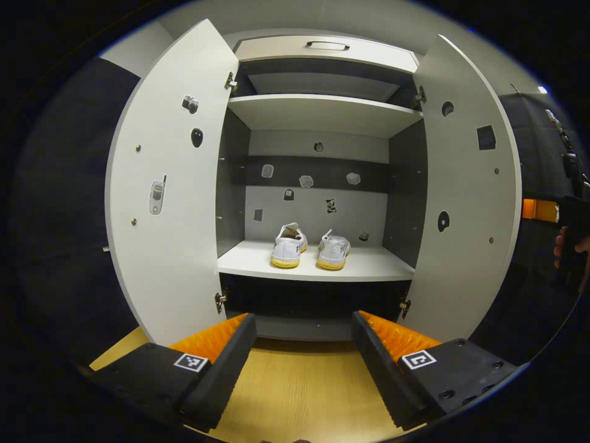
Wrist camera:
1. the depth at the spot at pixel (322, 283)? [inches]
About 25.2 inches.
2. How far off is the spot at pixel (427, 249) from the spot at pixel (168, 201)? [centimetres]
About 47.6 centimetres.
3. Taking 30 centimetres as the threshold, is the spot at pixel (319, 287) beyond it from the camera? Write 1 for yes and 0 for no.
1
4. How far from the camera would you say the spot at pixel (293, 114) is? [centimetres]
About 47.3 centimetres.
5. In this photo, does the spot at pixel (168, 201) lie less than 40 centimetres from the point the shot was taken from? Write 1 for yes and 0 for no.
1
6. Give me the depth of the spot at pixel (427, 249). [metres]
About 0.333 metres.
